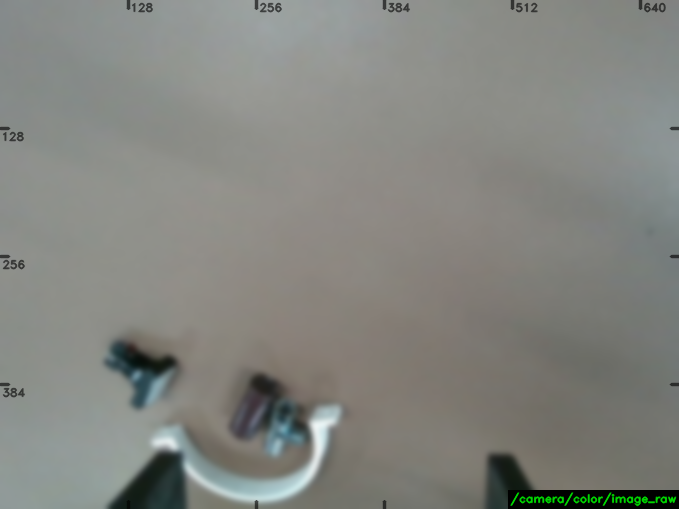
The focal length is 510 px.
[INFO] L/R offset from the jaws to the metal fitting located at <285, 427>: 2.7 in left.
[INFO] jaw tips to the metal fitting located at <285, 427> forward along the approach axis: 12.5 in.
